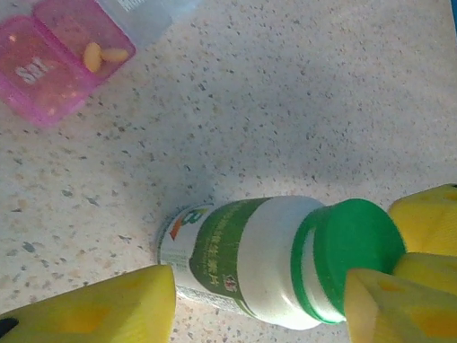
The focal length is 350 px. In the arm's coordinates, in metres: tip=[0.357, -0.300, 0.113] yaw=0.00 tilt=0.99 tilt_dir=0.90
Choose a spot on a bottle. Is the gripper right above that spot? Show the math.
Bottle: at (270, 260)
Where the gripper would land: (115, 266)
Gap right in the image ≈ 0.018 m
Gap up in the image ≈ 0.006 m
Image right, in the arm's axes = (cos(yaw), sin(yaw)) = (cos(0.00), sin(0.00)) = (1.000, 0.000)
Image up, in the arm's axes = (-sin(yaw), cos(yaw)) = (0.000, 1.000)
Move = gap right × image right + gap up × image up = 0.018 × (1.000, 0.000) + 0.006 × (0.000, 1.000) = (0.018, 0.006) m
New position = tip + move = (0.357, -0.300) + (0.018, 0.006) = (0.375, -0.294) m
Distance to move = √(0.018² + 0.006²) = 0.019 m
Lined up (within 0.02 m)? 0.019 < 0.02, so yes
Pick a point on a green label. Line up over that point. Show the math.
Green label: at (213, 261)
Where the gripper would land: (115, 266)
Gap right in the image ≈ 0.018 m
Gap up in the image ≈ 0.004 m
Image right, in the arm's axes = (cos(yaw), sin(yaw)) = (cos(0.00), sin(0.00)) = (1.000, 0.000)
Image up, in the arm's axes = (-sin(yaw), cos(yaw)) = (0.000, 1.000)
Move = gap right × image right + gap up × image up = 0.018 × (1.000, 0.000) + 0.004 × (0.000, 1.000) = (0.018, 0.004) m
New position = tip + move = (0.357, -0.300) + (0.018, 0.004) = (0.375, -0.296) m
Distance to move = √(0.018² + 0.004²) = 0.018 m
Already lined up (within 0.02 m)? 0.018 < 0.02, so yes
